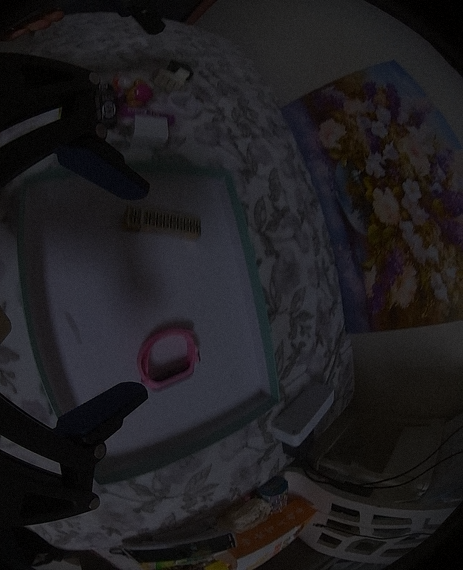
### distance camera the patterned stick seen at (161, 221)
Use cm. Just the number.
20.2

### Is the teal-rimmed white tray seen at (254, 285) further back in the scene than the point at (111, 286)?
yes

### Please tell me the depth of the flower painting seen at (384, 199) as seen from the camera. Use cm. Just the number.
30.0

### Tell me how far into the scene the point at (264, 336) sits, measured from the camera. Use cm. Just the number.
24.7

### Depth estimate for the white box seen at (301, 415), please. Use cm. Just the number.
26.1

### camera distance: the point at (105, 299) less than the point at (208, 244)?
yes

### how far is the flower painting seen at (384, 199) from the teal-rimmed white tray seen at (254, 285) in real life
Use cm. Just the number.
33.7

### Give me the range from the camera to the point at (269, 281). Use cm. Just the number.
29.3

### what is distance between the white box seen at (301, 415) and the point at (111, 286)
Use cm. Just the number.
30.0

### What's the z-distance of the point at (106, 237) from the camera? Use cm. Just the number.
18.8

